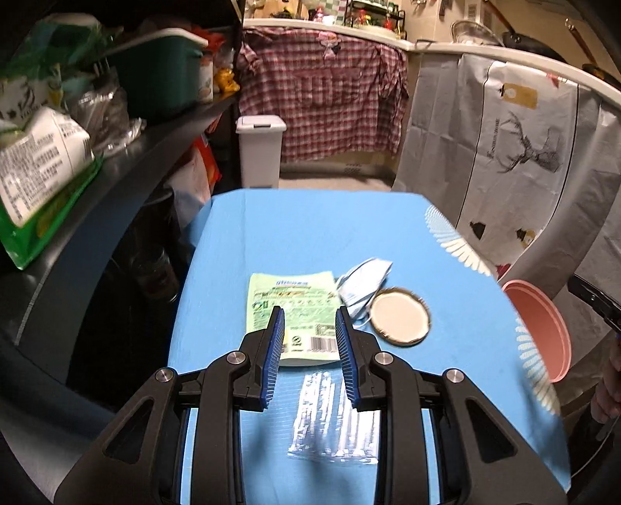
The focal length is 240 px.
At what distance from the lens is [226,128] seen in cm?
91.9

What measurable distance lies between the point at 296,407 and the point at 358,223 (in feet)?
0.98

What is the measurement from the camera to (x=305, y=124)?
1.01 m

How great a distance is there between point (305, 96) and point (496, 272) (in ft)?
3.40

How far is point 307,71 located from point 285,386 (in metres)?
1.13

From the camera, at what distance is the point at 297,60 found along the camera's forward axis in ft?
2.61

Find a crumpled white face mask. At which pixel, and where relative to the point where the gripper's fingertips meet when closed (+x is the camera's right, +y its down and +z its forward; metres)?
[363, 284], offset (0.057, -0.001, 0.124)

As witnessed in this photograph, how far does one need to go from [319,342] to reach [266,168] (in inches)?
34.08

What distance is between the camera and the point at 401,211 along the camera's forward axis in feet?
1.46

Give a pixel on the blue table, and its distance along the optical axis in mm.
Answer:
(311,233), 359 mm

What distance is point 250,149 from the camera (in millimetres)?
847

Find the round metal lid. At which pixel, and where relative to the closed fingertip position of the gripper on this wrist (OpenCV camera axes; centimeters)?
(400,317), offset (10.4, 4.0, 12.7)

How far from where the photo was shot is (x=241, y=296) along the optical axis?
25.8 cm

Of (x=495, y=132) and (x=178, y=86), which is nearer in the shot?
(x=178, y=86)

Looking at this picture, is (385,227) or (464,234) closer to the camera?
(385,227)

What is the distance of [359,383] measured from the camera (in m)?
0.07

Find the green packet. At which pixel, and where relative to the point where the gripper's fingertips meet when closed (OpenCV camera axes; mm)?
[291,303], offset (-20, 17, 111)

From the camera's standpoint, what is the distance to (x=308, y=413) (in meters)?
0.17

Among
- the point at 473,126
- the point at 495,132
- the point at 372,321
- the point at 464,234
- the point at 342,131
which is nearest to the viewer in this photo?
the point at 372,321

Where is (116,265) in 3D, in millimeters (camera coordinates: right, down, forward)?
(-317, 21, 293)

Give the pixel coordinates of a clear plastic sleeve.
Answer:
(334,420)

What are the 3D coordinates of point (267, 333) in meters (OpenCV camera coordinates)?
(-0.018, 0.034, 0.095)
